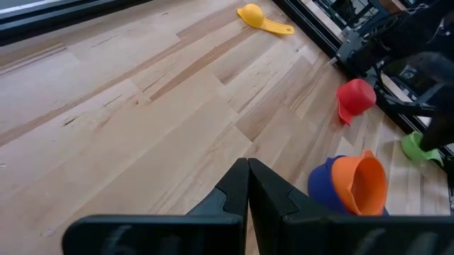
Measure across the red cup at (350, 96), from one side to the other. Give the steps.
True size: about 6.9 cm
Edges: (342, 85), (362, 111)
Size in the image = sqrt((362 - 342)^2 + (111 - 85)^2) = 33 px
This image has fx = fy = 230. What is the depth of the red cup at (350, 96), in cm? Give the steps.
Distance from the camera = focal length * true size / size in the image = 230 * 6.9 / 33 = 48.1 cm
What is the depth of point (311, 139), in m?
0.40
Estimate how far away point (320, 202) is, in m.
0.32
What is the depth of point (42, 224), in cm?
19.3
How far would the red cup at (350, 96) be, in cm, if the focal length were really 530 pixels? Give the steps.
Distance from the camera = focal length * true size / size in the image = 530 * 6.9 / 33 = 110.8 cm
